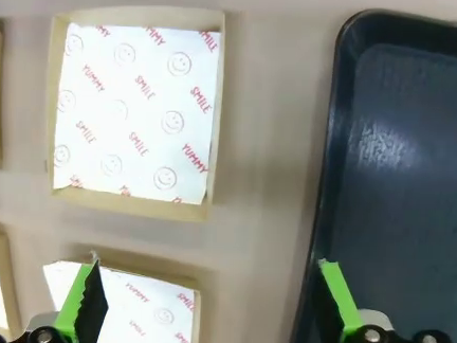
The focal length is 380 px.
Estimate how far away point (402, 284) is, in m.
0.27
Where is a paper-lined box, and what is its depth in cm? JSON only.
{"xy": [134, 89], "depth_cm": 28.3}
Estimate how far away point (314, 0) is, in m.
0.24
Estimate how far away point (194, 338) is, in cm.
31.6
